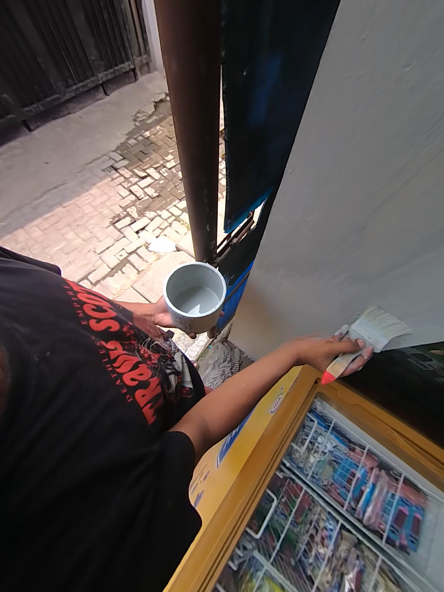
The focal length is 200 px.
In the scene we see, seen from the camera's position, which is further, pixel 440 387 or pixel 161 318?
pixel 440 387

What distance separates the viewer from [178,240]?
2110mm

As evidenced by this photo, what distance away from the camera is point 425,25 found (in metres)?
0.140

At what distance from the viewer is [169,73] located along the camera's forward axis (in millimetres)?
193

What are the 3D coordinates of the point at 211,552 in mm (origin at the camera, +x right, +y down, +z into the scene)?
(-24, 586, 462)

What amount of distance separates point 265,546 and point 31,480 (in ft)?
2.667

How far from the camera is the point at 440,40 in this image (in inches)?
5.51

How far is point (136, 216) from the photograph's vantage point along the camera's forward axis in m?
2.233

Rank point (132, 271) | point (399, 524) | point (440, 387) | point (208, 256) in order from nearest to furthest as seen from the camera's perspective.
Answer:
1. point (208, 256)
2. point (399, 524)
3. point (440, 387)
4. point (132, 271)

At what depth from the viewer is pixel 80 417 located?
0.189 metres

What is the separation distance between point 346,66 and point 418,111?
2.84 inches

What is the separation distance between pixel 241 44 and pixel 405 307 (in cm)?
39.5

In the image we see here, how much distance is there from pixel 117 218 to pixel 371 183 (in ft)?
8.059

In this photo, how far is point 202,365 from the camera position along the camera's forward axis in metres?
1.421

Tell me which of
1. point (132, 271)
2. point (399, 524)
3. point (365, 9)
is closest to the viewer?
point (365, 9)

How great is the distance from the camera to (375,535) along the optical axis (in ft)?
1.907

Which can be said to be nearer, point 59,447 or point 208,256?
point 59,447

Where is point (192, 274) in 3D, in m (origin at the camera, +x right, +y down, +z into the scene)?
(-0.068, -0.051, 0.469)

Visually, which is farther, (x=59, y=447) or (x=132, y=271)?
(x=132, y=271)

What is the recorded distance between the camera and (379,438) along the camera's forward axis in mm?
546

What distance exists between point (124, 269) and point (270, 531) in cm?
201.6

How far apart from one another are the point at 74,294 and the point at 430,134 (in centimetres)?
41.8

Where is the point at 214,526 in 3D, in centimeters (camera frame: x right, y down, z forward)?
(-2.0, 57.0, 49.9)
